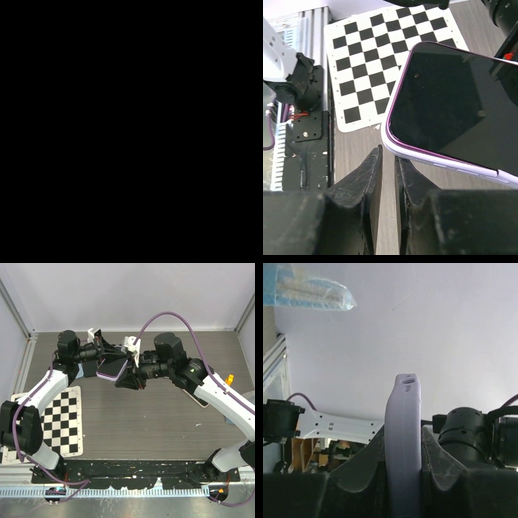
The lilac soft phone case near (403, 404) lies at roughly 0.10 m from the camera.
Of the point at (468, 314) and the point at (383, 489), the more remote from the camera is the point at (468, 314).
The scene depth at the point at (494, 300) is 0.72 m.
The real-world distance between the point at (468, 314) and the lilac soft phone case near (403, 404) is approximately 0.72 m.
The Euclidean distance from the point at (426, 348) to the point at (442, 326) measures 0.08 m.
As far as I can tell, the point at (449, 291) is 0.72 m from the camera.
The point at (426, 348) appears at a camera distance of 0.82 m.
